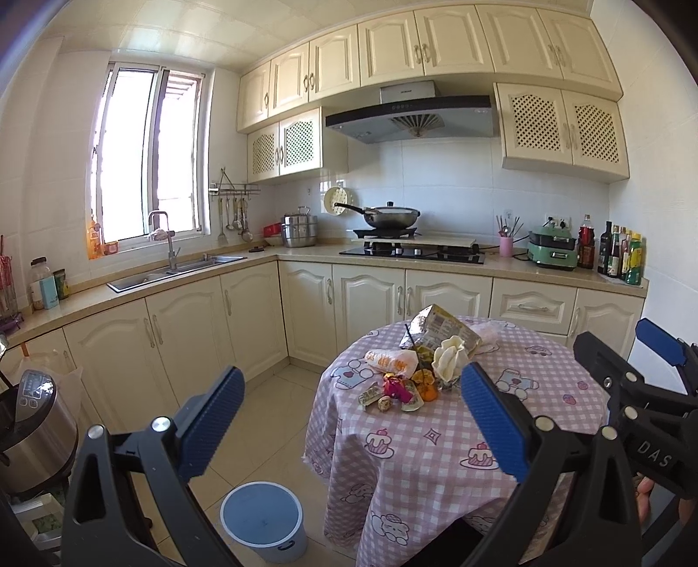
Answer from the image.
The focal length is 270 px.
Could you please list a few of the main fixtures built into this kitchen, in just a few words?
Cabinets, sink, gas hob, range hood, window.
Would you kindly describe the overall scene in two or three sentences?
This is a kitchen with cream cabinets along two walls and a bright window on the left. A round table with a checked cloth stands in front, with a pile of mixed items on it, and a blue bucket sits on the tiled floor. Dark gripper arms with blue pads reach in from the edges of the view.
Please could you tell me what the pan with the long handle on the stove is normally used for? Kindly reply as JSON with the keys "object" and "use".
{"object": "pan", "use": "cooking or frying food"}
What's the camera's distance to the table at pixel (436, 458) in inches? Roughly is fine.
That's 11 inches.
